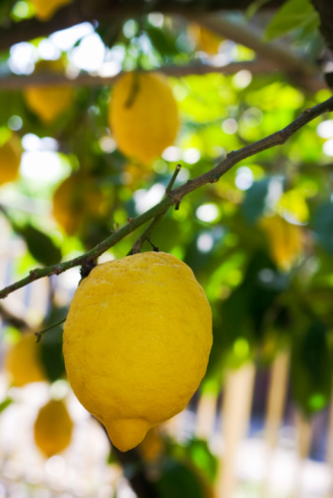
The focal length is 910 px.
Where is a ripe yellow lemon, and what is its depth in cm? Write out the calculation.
Position in the image: (138, 342)
Edges: (118, 447), (154, 252)
Size in the image = sqrt((154 - 118)^2 + (447 - 252)^2) = 198 px
True size ≈ 12.3 cm
Depth = focal length * true size / size in the image = 910 * 12.3 / 198 = 56.5 cm
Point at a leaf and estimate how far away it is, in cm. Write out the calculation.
Position in the image: (53, 345)
Edges: (52, 381), (54, 308)
Size in the image = sqrt((54 - 52)^2 + (381 - 308)^2) = 73 px
True size ≈ 7.9 cm
Depth = focal length * true size / size in the image = 910 * 7.9 / 73 = 98.5 cm
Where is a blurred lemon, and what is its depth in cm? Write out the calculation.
Position in the image: (143, 115)
Edges: (140, 73), (146, 162)
Size in the image = sqrt((146 - 140)^2 + (162 - 73)^2) = 89 px
True size ≈ 8.9 cm
Depth = focal length * true size / size in the image = 910 * 8.9 / 89 = 91.0 cm
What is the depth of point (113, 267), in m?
0.58
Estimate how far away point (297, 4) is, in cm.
74.6
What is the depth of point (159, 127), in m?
0.90
